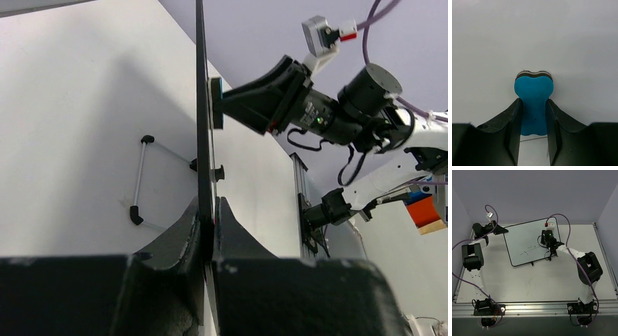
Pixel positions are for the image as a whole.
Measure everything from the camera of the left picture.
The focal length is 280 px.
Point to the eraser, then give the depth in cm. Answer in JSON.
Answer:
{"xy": [216, 103], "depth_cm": 39.2}

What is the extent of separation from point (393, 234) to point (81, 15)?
234.7 cm

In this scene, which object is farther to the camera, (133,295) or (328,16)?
(328,16)

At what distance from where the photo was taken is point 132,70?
1.664 ft

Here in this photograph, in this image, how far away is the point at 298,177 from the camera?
96.8 cm

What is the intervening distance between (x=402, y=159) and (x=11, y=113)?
2.309 feet

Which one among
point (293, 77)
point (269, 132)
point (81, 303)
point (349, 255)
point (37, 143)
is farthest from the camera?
point (349, 255)

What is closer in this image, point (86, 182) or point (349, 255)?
point (86, 182)

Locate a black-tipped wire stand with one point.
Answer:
(135, 216)

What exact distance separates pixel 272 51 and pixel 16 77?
70.3cm

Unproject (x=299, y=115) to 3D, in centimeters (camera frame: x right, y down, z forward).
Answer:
(10.9, -7.8, 38.8)

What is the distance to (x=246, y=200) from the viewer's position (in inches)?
23.83

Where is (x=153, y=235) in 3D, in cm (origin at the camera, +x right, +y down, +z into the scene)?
(-9.2, 8.6, 36.5)

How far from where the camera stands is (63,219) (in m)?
0.285

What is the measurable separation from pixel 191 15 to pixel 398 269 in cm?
214.9

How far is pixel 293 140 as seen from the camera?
1.006 m

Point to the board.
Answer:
(202, 105)

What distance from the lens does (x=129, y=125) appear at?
43.0 cm

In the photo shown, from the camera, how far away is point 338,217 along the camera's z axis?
29.01 inches

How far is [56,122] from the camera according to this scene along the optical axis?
332 millimetres
